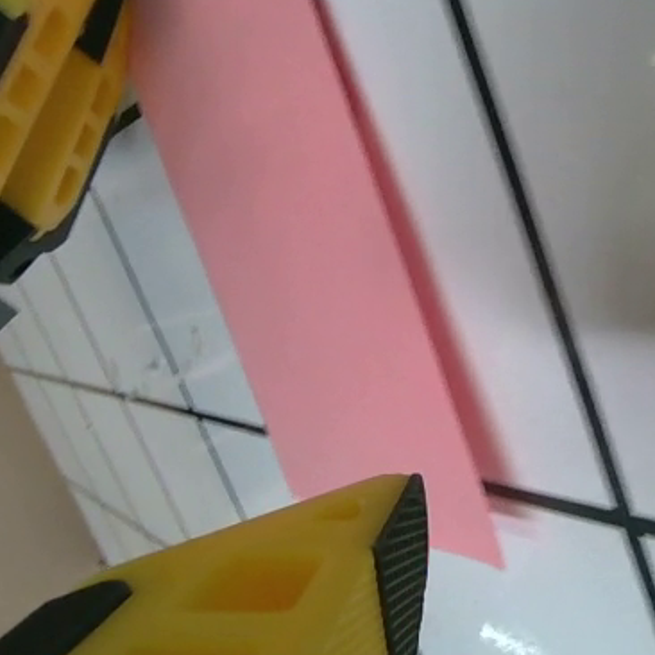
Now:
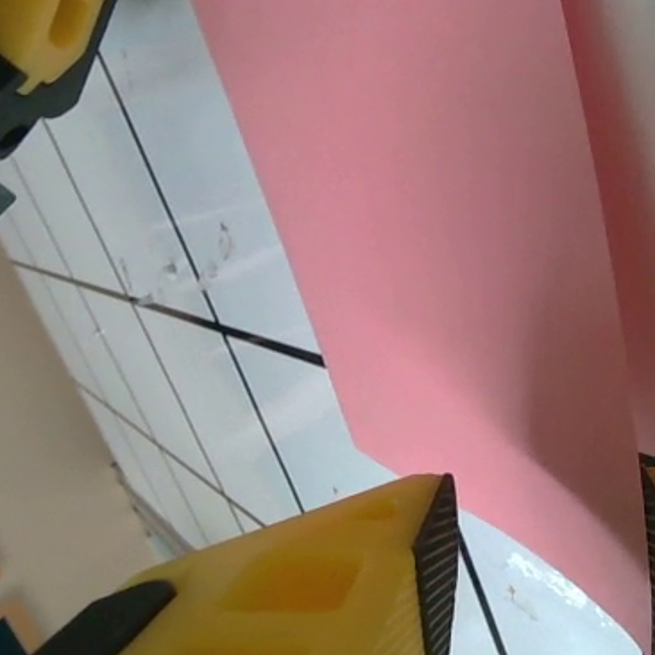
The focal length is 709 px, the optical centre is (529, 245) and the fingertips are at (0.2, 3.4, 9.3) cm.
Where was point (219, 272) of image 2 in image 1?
[193, 368]
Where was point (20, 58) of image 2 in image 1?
[34, 217]
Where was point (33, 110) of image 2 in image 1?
[38, 248]
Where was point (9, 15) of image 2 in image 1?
[31, 189]
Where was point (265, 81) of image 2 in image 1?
[214, 224]
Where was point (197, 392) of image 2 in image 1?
[179, 476]
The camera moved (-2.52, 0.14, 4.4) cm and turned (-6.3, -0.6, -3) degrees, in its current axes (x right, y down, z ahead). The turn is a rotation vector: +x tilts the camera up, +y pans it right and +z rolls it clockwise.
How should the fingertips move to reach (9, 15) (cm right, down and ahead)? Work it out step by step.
Match in image 1: (31, 189)
Lens distortion: small
With the camera's turn undone = (31, 189) rotated by (6.3, 0.6, 3) degrees = (39, 84)
Parallax in y = 84 - 15 = 69 px
Pixels from centre = 84 - 245 = -161 px
Depth = (focal length * move down - pixels from centre * move ahead) / parallax = (709 * 0.14 - (-161) * 4.4) / 69 = (99.26 - (-708.4)) / 69 = 807.66 / 69 = 11.7 cm
Right of the camera ~ -8.7 cm
Down from the camera ~ -3.9 cm
Offset = (right, down, depth) - fingertips = (-8.7, -3.9, 11.7) - (0.2, 3.4, 9.3) = (-8.9, -7.3, 2.4) cm
Between the fingers? no
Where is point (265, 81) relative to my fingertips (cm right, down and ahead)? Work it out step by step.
Match in image 1: (214, 224)
Lens distortion: small
With the camera's turn undone = (214, 224) rotated by (6.3, 0.6, 3) degrees = (223, 129)
Parallax in y = 129 - 81 = 48 px
Pixels from centre = 129 - 245 = -116 px
Depth = (focal length * move down - pixels from centre * move ahead) / parallax = (709 * 0.14 - (-116) * 4.4) / 48 = (99.26 - (-510.4)) / 48 = 609.66 / 48 = 12.7 cm
Right of the camera = (x - centre x) * depth / focal length = (265 - 529) * 12.7 / 709 = -4.7 cm
Down from the camera = (y - centre y) * depth / focal length = (81 - 245) * 12.7 / 709 = -2.9 cm
Offset = (right, down, depth) - fingertips = (-4.7, -2.9, 12.7) - (0.2, 3.4, 9.3) = (-4.9, -6.3, 3.4) cm
Between the fingers? no
